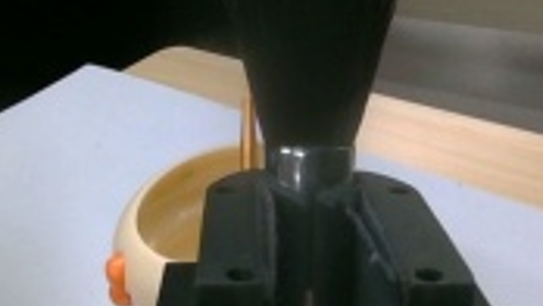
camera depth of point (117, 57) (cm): 112.2
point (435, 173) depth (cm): 45.6
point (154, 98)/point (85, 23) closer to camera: point (154, 98)
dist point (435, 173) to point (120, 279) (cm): 26.7
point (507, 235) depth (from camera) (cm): 36.6
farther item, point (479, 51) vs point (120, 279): point (479, 51)
